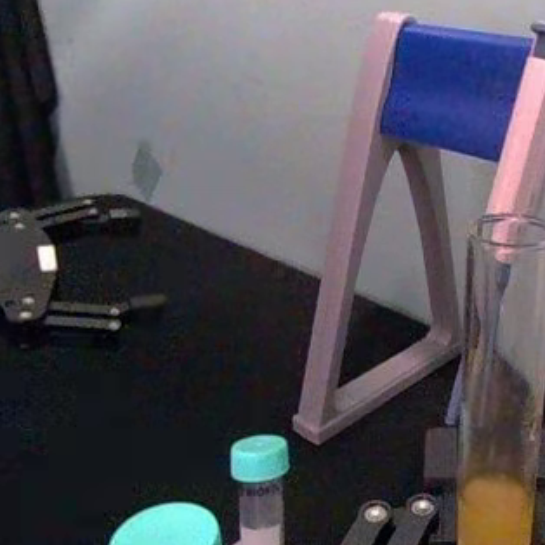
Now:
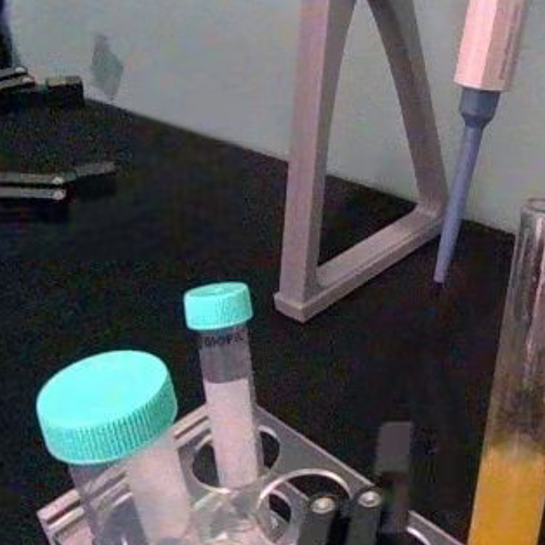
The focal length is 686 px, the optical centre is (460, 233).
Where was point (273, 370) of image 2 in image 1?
[287, 494]
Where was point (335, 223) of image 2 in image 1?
[354, 343]
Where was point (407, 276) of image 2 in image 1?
[418, 402]
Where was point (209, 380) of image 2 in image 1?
[245, 526]
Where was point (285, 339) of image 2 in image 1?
[300, 462]
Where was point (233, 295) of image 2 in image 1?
[274, 451]
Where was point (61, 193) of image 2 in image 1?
[116, 323]
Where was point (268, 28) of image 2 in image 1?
[302, 155]
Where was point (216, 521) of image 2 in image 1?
out of view
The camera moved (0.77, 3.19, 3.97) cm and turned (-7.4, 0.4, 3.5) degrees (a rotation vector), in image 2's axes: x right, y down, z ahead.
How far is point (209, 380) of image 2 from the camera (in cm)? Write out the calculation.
Same point in image 1: (245, 526)
Lens distortion: small
Corrected for the turn = (245, 526) rotated by (7.4, -0.4, -3.5) degrees = (265, 439)
Parallax in y = 439 - 380 = 59 px
Pixels from centre = 439 - 233 = 206 px
Depth = (focal length * move down - pixels from centre * move ahead) / parallax = (686 * 3.19 - 206 * 3.97) / 59 = (2188.34 - 817.82) / 59 = 1370.52 / 59 = 23.2 cm
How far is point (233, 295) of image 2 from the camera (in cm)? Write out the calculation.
Same point in image 1: (274, 451)
Lens distortion: small
Corrected for the turn = (274, 451) rotated by (7.4, -0.4, -3.5) degrees = (286, 368)
Parallax in y = 368 - 295 = 73 px
Pixels from centre = 368 - 233 = 135 px
Depth = (focal length * move down - pixels from centre * move ahead) / parallax = (686 * 3.19 - 135 * 3.97) / 73 = (2188.34 - 535.95) / 73 = 1652.39 / 73 = 22.6 cm
